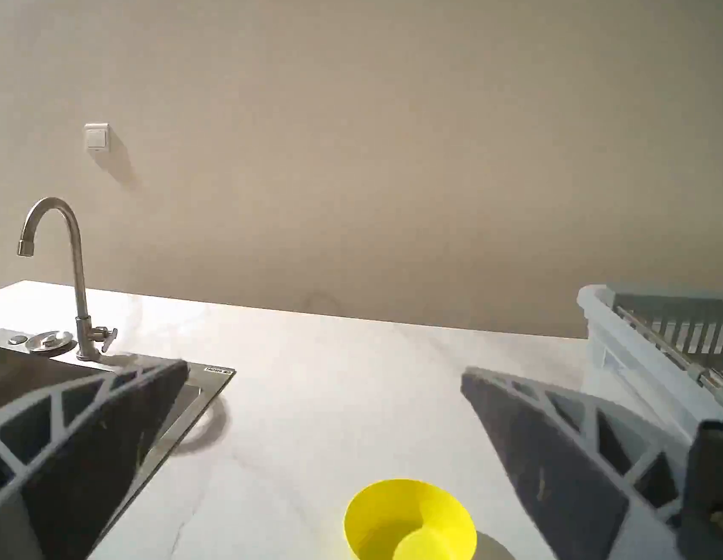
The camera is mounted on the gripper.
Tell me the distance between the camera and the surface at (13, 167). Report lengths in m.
Approximately 1.131m.
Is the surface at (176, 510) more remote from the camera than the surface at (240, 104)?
No
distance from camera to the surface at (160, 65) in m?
It's roughly 1.015m from the lens.
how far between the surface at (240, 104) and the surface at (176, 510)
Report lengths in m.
Best guess: 0.959m.
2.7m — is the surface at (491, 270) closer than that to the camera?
Yes
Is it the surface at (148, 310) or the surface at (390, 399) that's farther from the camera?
The surface at (148, 310) is deeper.
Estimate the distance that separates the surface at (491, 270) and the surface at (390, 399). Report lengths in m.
Somewhere around 0.618m.
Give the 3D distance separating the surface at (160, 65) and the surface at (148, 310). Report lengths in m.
Close to 0.675m.
